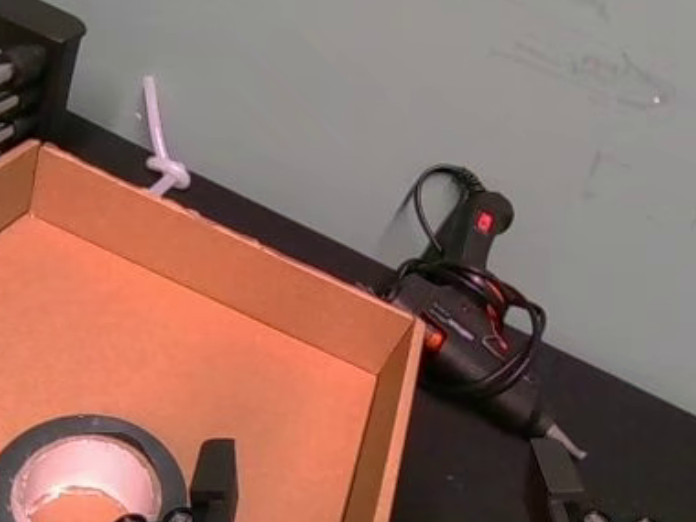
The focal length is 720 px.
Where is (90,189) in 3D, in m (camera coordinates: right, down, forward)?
(-0.120, -0.034, 0.338)

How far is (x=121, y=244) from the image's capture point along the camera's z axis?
348 mm

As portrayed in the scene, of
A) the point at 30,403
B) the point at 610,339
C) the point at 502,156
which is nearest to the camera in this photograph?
the point at 30,403

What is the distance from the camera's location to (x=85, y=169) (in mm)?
334

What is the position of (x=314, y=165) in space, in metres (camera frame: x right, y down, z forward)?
(-0.020, -0.057, 0.428)

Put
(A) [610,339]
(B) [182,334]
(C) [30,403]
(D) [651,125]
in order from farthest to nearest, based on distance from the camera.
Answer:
(A) [610,339] → (D) [651,125] → (B) [182,334] → (C) [30,403]

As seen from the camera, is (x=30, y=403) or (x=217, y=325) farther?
(x=217, y=325)

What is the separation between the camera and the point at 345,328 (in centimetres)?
34.4

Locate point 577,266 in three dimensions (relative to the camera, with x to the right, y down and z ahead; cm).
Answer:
(13.4, 0.3, 41.9)

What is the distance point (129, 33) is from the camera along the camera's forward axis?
1.374 feet

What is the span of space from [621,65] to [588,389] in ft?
0.60

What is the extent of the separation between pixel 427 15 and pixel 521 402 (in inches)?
7.94

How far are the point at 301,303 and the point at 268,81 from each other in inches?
5.60

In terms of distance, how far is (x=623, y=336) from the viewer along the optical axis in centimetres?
43.4

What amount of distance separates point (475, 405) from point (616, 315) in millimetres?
127

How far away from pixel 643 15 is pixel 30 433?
324 mm

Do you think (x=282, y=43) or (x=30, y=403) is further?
(x=282, y=43)

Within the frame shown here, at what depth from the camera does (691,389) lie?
442 millimetres

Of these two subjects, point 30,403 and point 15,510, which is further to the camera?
point 30,403

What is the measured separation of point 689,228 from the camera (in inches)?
15.49

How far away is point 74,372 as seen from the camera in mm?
287

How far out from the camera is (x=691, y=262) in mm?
403

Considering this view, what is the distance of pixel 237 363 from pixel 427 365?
9.2cm
